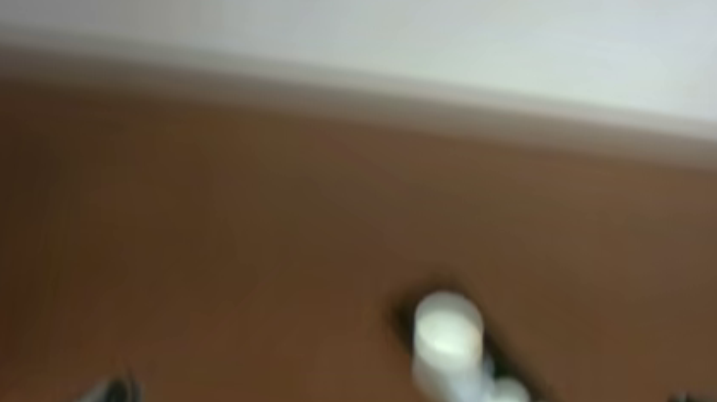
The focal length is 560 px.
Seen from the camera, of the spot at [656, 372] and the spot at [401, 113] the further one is the spot at [401, 113].
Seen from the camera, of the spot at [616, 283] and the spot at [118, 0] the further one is the spot at [118, 0].
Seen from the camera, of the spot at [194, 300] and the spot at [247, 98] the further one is the spot at [247, 98].
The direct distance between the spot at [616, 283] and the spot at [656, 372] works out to 9 centimeters.
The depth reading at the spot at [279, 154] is 58 centimeters.
